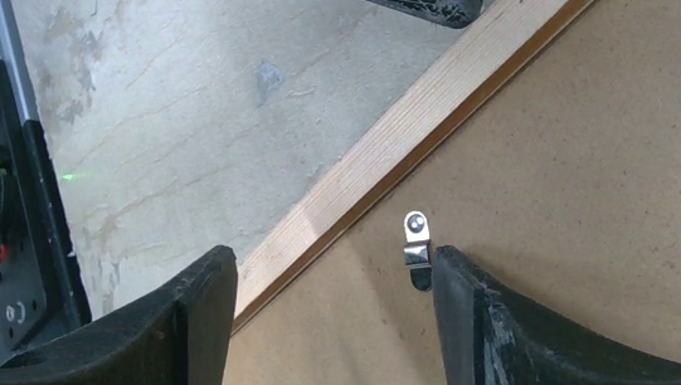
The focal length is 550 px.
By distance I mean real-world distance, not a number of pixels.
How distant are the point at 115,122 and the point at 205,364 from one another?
218 millimetres

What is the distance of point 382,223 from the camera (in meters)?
0.17

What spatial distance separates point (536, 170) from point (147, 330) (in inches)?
3.97

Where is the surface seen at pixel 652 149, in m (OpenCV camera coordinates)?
(0.071, -0.010, 0.123)

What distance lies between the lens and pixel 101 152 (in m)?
0.30

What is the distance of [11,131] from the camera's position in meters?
0.36

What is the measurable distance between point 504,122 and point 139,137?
198 millimetres

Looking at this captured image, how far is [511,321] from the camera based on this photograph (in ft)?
0.30

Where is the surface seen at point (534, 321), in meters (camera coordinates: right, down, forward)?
(0.032, 0.022, 0.091)

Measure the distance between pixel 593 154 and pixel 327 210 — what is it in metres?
0.08

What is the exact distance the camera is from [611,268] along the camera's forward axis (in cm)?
12.8

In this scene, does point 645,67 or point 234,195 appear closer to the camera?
point 645,67

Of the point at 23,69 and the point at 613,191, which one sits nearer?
the point at 613,191

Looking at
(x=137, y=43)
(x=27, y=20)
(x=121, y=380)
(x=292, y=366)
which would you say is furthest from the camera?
(x=27, y=20)

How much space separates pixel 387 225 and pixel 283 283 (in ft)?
0.16

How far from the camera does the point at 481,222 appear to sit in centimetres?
14.9

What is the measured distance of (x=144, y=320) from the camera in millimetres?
91

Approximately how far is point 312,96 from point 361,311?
81 millimetres

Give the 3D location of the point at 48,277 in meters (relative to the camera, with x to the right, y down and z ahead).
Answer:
(-0.172, 0.050, 0.320)

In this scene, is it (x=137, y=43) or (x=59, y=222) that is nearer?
(x=137, y=43)

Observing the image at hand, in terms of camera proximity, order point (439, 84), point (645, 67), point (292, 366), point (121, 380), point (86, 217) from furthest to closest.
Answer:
1. point (86, 217)
2. point (292, 366)
3. point (439, 84)
4. point (645, 67)
5. point (121, 380)

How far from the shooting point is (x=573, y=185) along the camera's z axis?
13.4 cm

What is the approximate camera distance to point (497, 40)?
138mm
